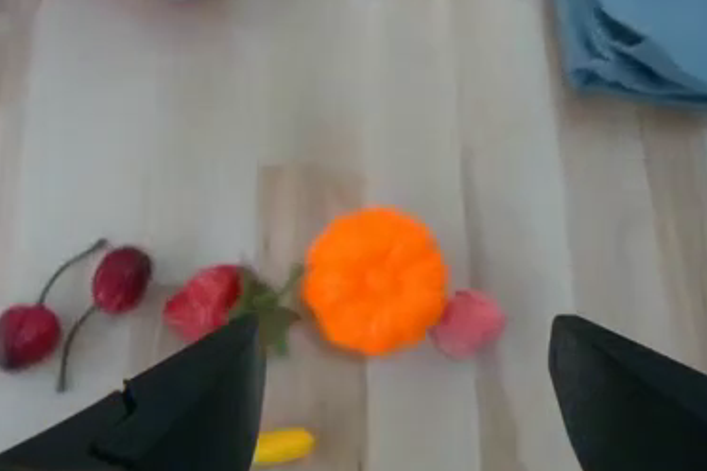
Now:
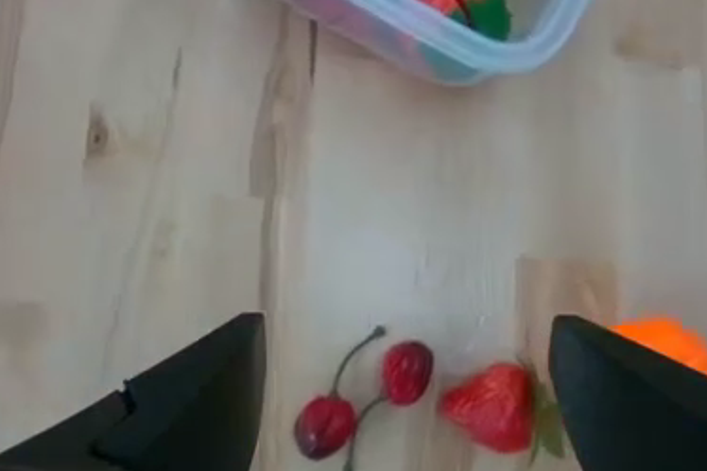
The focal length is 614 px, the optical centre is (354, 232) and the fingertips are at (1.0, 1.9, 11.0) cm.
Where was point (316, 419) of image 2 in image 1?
[8, 328]
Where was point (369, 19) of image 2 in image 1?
out of view
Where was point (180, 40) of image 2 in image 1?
out of view
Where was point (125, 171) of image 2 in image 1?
out of view
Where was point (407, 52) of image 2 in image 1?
out of view
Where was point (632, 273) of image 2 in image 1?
[375, 178]
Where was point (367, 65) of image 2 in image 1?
out of view
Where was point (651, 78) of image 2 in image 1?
out of view
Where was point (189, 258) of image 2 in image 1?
out of view
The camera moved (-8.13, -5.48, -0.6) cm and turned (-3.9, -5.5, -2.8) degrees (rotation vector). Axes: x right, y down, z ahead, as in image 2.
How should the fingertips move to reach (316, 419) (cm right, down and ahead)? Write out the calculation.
Same point in image 1: (8, 328)
Lens distortion: small
With the camera's turn undone = (8, 328) rotated by (3.9, 5.5, 2.8) degrees = (81, 267)
Disparity in x = 81 - 316 = -235 px
Pixels from centre = 81 - 354 = -273 px
Depth = (focal length · move right - pixels from centre · move ahead) / disparity = (614 · (-8.13) - (-273) · (-0.6)) / (-235) = (-4991.82 - 163.8) / (-235) = -5155.62 / (-235) = 21.9 cm
Right of the camera = (x - centre x) · depth / focal length = (316 - 354) · 21.9 / 614 = -1.4 cm
Down from the camera = (y - centre y) · depth / focal length = (419 - 232) · 21.9 / 614 = 6.7 cm
Offset = (right, down, depth) - fingertips = (-1.4, 6.7, 21.9) - (1.0, 1.9, 11.0) = (-2.4, 4.8, 10.9) cm
Between the fingers? no
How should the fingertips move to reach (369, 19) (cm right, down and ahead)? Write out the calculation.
Same point in image 1: out of view, so can't triangulate
Estimated depth ≈ 21.2 cm
Right of the camera = (x - centre x) · depth / focal length = (369 - 354) · 21.2 / 614 = 0.5 cm
Down from the camera = (y - centre y) · depth / focal length = (19 - 232) · 21.2 / 614 = -7.4 cm
Offset = (right, down, depth) - fingertips = (0.5, -7.4, 21.2) - (1.0, 1.9, 11.0) = (-0.5, -9.3, 10.2) cm
Between the fingers? no
